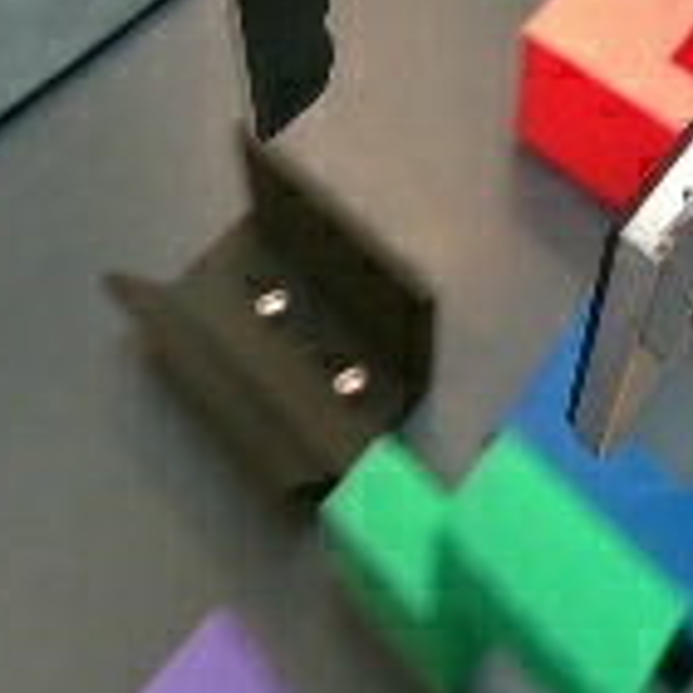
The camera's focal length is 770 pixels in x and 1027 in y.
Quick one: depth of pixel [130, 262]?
39.4 centimetres

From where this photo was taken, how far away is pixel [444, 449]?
33.1 centimetres

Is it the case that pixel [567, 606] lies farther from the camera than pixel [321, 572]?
No

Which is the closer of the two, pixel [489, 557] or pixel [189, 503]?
Pixel [489, 557]

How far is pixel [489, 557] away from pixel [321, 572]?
12.2 centimetres

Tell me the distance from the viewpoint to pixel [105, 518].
32.8 centimetres

